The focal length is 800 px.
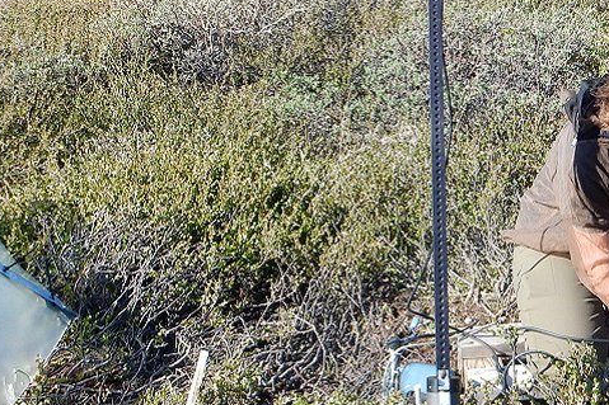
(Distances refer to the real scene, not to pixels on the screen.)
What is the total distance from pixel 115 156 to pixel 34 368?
1658 mm

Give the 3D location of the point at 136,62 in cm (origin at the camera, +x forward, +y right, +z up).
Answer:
(598, -119, 99)

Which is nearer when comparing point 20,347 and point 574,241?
point 574,241

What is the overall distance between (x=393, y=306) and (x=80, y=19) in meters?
4.33

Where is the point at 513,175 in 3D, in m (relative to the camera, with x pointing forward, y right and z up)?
(4.04, 1.07, 0.14)

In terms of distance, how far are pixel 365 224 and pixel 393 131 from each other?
1320 millimetres

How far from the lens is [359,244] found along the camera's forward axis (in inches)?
148

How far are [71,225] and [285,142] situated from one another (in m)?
1.48

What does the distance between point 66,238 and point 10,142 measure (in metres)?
1.63

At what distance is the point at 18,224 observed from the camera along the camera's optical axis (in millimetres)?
3888

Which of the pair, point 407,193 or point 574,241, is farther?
point 407,193

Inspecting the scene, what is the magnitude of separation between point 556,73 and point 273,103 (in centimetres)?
186

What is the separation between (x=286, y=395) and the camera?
321 cm

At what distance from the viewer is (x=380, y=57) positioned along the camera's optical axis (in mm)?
5848

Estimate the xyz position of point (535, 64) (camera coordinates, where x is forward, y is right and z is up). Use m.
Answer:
(5.24, 1.53, 0.91)

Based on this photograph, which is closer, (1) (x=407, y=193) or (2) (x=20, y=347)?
(2) (x=20, y=347)

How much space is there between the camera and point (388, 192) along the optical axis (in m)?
4.09

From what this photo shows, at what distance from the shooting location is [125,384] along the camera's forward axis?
3349 mm

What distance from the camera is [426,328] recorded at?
3.44 m

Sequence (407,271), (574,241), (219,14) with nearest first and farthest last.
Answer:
1. (574,241)
2. (407,271)
3. (219,14)

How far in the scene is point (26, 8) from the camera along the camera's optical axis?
7.34 metres

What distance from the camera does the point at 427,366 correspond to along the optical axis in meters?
2.89

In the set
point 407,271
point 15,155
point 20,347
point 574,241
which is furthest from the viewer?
point 15,155
